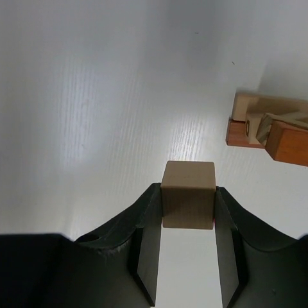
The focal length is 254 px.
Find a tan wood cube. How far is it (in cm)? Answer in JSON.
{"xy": [188, 193], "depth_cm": 13.5}
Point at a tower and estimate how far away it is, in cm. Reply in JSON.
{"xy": [282, 131], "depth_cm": 21.0}
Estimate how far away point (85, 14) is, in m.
0.268
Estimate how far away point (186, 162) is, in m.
0.160
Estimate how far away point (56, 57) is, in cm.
28.3
